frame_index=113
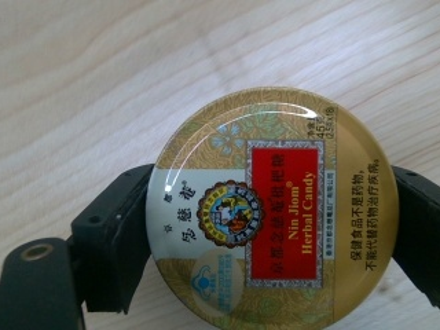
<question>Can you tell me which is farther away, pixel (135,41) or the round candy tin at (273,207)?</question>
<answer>Pixel (135,41).</answer>
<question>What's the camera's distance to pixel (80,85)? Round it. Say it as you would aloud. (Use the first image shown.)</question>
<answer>Twelve centimetres.</answer>
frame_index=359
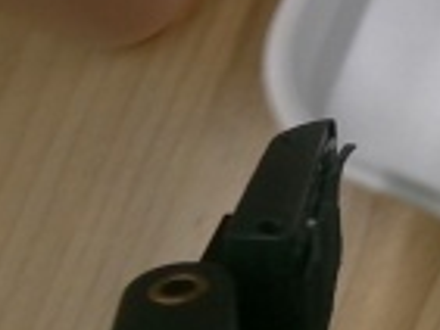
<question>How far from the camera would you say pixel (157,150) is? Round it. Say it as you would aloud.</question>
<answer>Eighteen centimetres.</answer>
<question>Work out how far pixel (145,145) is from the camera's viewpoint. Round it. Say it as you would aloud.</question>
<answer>Eighteen centimetres.</answer>
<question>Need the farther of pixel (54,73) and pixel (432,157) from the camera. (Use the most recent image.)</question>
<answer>Pixel (54,73).</answer>
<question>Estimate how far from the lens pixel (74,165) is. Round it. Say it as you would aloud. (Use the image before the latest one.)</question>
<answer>Twelve centimetres.</answer>
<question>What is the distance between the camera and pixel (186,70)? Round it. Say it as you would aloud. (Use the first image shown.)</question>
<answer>Twelve centimetres.</answer>
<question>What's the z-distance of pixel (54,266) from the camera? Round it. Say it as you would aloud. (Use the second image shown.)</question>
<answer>Nineteen centimetres.</answer>
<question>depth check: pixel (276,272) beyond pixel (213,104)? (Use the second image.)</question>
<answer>No.</answer>
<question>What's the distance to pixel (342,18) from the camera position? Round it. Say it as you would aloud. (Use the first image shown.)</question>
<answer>Eleven centimetres.</answer>
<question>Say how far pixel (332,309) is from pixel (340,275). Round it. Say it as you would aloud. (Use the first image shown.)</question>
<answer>One centimetre.</answer>
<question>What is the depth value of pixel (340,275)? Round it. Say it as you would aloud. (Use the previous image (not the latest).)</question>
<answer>Seven centimetres.</answer>
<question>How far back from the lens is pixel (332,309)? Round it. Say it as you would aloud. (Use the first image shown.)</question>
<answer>Seven centimetres.</answer>
